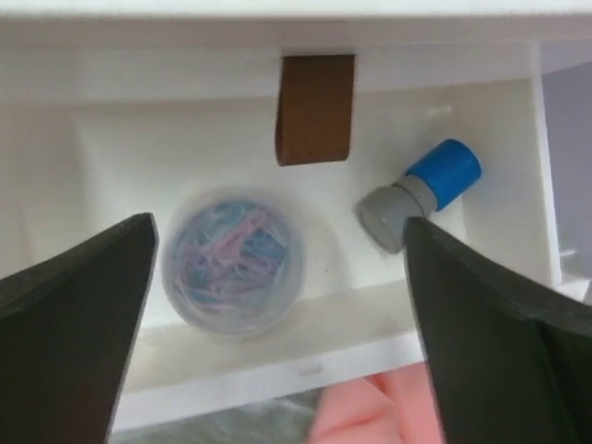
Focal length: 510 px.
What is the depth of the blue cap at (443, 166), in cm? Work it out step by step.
Physical size ≈ 2.6 cm
Edges: (430, 151), (463, 191)
Size in pixels = √((463 − 430)² + (191 − 151)²) = 52 px
Distance = focal length × physical size ÷ size in pixels = 510 × 2.6 ÷ 52 = 25.5 cm
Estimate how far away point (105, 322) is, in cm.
11.2
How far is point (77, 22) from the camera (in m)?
0.088
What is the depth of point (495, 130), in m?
0.257
